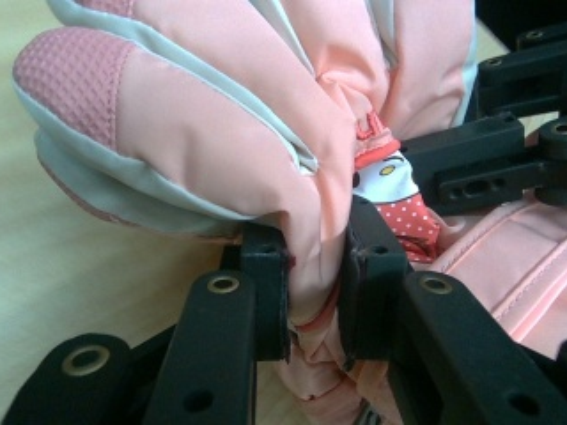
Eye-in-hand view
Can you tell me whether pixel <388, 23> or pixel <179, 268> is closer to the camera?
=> pixel <388, 23>
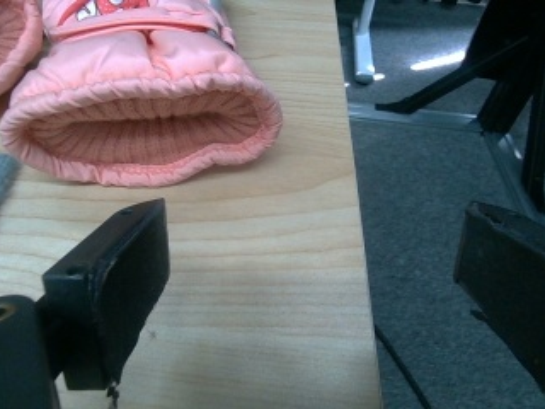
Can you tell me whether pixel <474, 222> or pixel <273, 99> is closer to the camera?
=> pixel <474, 222>
